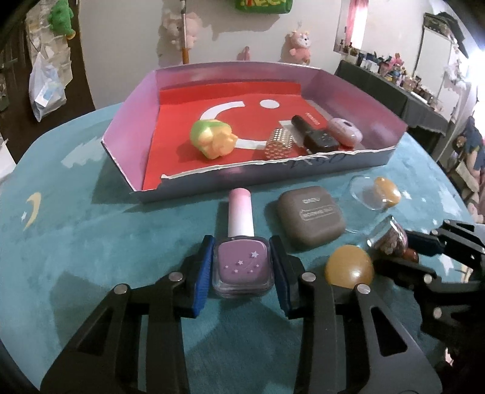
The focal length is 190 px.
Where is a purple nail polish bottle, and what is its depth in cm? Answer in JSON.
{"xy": [241, 267], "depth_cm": 10.0}
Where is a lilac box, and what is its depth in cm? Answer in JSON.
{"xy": [127, 140], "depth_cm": 13.2}
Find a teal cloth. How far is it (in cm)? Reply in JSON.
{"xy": [90, 240], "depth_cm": 11.9}
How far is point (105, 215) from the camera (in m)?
0.136
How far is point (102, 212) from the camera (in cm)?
13.8
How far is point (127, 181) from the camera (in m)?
0.124
